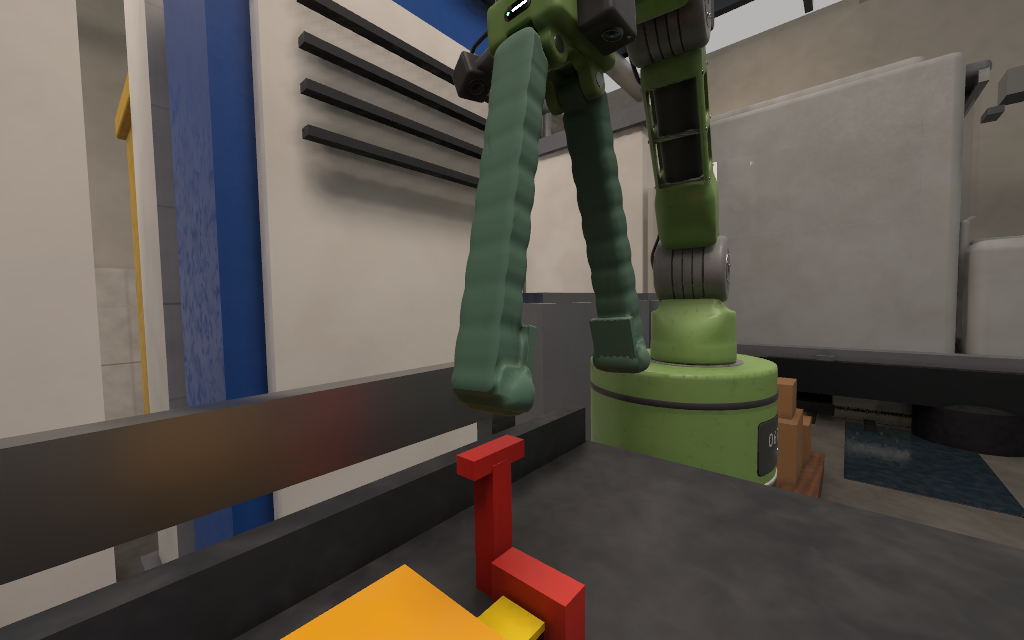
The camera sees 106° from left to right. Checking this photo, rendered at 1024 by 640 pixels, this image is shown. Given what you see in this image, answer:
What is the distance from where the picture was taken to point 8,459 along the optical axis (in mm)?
228

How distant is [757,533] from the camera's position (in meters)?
0.396

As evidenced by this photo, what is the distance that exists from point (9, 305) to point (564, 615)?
2.131ft

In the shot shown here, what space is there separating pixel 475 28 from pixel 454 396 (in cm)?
133.0

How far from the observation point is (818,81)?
604.1 centimetres

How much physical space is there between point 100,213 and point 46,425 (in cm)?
527.8

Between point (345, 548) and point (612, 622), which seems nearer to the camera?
point (612, 622)

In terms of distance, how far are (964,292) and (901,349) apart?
0.643 m

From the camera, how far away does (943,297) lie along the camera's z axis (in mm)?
3307

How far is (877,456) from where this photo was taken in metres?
2.842

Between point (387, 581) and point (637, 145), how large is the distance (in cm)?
314.2

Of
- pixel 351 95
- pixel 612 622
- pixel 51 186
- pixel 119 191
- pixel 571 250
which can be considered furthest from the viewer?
pixel 119 191

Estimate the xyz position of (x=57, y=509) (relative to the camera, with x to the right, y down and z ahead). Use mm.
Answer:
(-284, 119, 243)

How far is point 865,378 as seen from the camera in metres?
3.320

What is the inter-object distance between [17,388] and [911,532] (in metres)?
0.969

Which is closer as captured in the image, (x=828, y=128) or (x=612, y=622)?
(x=612, y=622)

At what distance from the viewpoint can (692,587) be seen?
12.74 inches

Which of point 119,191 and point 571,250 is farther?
point 119,191

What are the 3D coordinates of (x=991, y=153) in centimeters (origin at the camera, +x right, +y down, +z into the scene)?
(612.7, -212.7, 496.4)

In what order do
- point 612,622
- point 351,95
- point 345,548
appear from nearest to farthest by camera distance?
point 612,622 → point 345,548 → point 351,95

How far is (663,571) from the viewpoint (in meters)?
0.343

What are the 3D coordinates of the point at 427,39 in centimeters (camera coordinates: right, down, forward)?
(-23.0, -76.5, 105.9)

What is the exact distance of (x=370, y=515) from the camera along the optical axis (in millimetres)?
361
